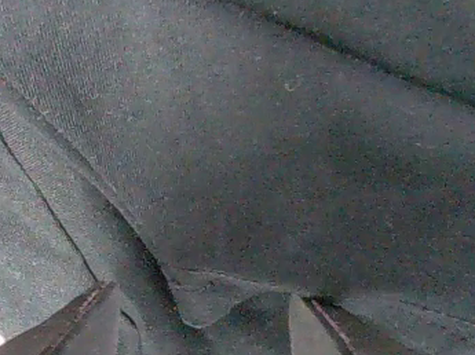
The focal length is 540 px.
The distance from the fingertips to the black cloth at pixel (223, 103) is 2.3in.
